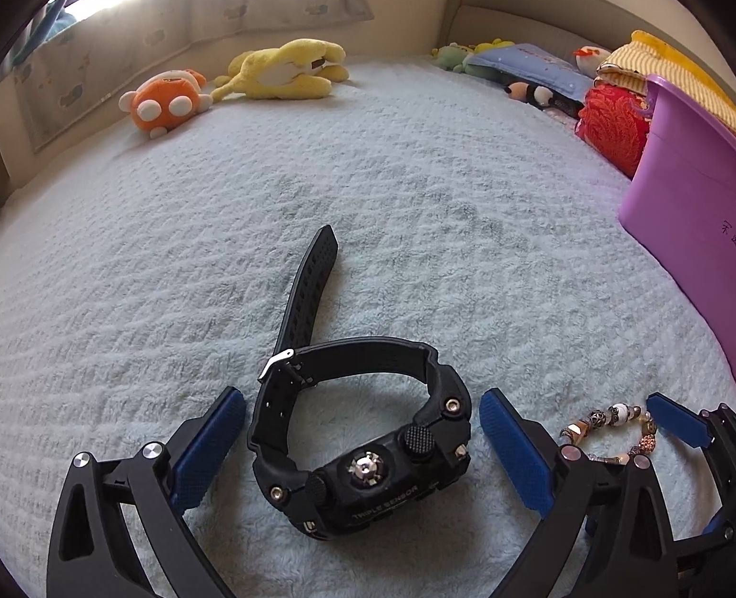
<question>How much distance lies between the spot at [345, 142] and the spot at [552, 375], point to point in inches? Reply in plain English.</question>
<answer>My estimate is 9.9 inches.</answer>
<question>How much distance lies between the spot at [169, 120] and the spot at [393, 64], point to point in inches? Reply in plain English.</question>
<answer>My estimate is 28.9 inches.</answer>
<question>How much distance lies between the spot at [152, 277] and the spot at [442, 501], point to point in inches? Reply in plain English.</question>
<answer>My estimate is 7.1 inches.</answer>
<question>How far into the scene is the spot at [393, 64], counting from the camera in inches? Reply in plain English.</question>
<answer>The camera is 27.7 inches from the spot at [393, 64].</answer>
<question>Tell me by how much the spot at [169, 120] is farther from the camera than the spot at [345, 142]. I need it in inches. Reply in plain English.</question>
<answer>1.6 inches more distance.</answer>
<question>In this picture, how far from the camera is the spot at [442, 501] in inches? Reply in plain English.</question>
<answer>I'd estimate 3.3 inches.</answer>
